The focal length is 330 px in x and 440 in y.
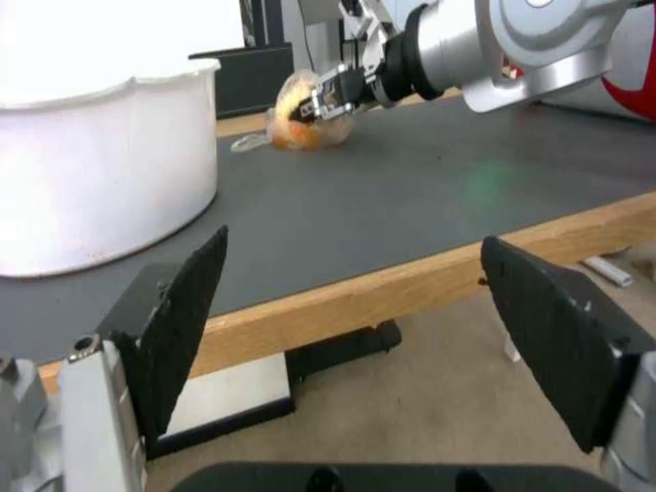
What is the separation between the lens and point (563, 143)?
1.207 feet

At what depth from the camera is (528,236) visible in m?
0.24

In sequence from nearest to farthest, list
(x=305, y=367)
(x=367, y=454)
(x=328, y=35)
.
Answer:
(x=367, y=454)
(x=305, y=367)
(x=328, y=35)

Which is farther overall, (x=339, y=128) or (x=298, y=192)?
(x=339, y=128)

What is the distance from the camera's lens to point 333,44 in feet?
9.55

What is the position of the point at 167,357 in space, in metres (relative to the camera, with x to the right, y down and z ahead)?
(-0.044, 0.023, 0.092)

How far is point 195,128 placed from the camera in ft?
0.87

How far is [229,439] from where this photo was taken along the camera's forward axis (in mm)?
1067

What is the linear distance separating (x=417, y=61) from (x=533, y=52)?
9.6cm

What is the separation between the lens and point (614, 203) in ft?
0.85

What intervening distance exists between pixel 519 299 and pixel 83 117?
0.802 ft

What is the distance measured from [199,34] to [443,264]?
712 mm

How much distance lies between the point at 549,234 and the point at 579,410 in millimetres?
192

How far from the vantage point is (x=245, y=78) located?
660mm

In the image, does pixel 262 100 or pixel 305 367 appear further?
pixel 305 367

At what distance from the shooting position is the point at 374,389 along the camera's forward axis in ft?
3.81

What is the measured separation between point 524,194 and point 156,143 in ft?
0.97

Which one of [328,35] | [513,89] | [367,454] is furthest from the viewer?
[328,35]

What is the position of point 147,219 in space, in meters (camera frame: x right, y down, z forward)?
(-0.136, -0.017, 0.251)

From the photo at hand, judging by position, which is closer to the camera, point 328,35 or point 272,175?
point 272,175

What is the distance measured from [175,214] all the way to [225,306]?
9.9 cm

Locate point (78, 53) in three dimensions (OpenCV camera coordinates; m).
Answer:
(-0.515, -0.302, 0.682)

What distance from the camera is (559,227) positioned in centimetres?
24.6
